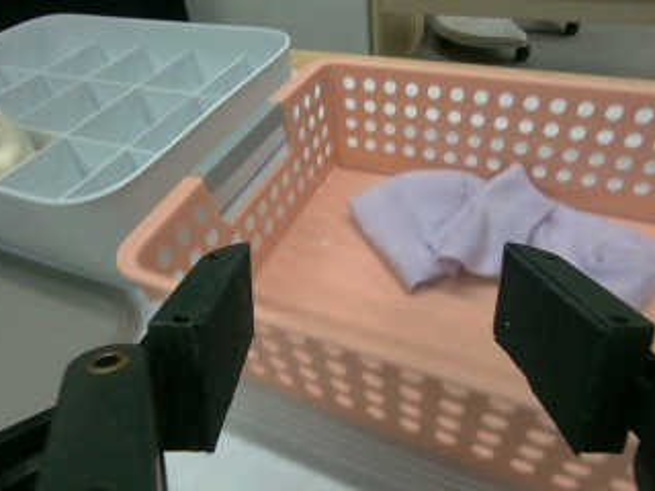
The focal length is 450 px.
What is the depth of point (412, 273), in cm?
25.9
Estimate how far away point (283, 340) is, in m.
0.173
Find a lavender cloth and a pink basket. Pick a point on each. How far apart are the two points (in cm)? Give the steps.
Lavender cloth: at (439, 219), depth ≈ 28.2 cm
Pink basket: at (645, 152), depth ≈ 25.8 cm
Gap across the image ≈ 12.2 cm
Depth gap = 28.2 − 25.8 = 2.4 cm
Total distance = √(gap across the image² + depth gap²) = √(12.2² + 2.4²) = 12.4 cm
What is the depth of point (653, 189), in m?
0.269
